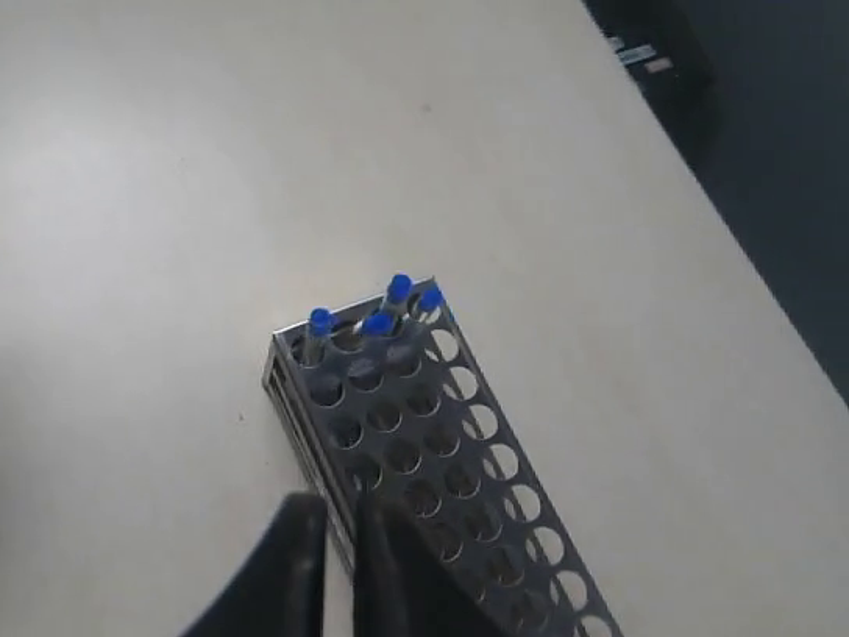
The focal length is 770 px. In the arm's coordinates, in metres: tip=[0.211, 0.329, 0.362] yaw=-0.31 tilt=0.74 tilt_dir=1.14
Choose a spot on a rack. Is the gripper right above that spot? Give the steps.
Rack: pixel (490, 486)
Spot straight below the gripper: (261, 623)
Offset right in the image ≈ 0.124 m
Offset up in the image ≈ 0.072 m
Image right, in the arm's axes = (cos(yaw), sin(yaw)) = (cos(-0.31), sin(-0.31)) = (0.952, -0.305)
Image up, in the arm's axes = (-sin(yaw), cos(yaw)) = (0.305, 0.952)
Move = offset right · image right + offset up · image up = 0.124 · (0.952, -0.305) + 0.072 · (0.305, 0.952) = (0.140, 0.031) m
Goal = tip + move = (0.211, 0.329) + (0.140, 0.031) = (0.351, 0.360) m
Length of the move = √(0.140² + 0.031²) = 0.143 m
Lined up (within 0.02 m)? 0.143 ≥ 0.02, so no
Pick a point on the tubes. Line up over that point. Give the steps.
Tubes: pixel (380, 327)
Spot straight below the gripper: (261, 623)
Offset right in the image ≈ 0.057 m
Offset up in the image ≈ 0.160 m
Image right, in the arm's axes = (cos(yaw), sin(yaw)) = (cos(-0.31), sin(-0.31)) = (0.952, -0.305)
Image up, in the arm's axes = (-sin(yaw), cos(yaw)) = (0.305, 0.952)
Move = offset right · image right + offset up · image up = 0.057 · (0.952, -0.305) + 0.160 · (0.305, 0.952) = (0.103, 0.135) m
Goal = tip + move = (0.211, 0.329) + (0.103, 0.135) = (0.314, 0.464) m
Length of the move = √(0.103² + 0.135²) = 0.170 m
Already lined up (within 0.02 m)? 0.170 ≥ 0.02, so no
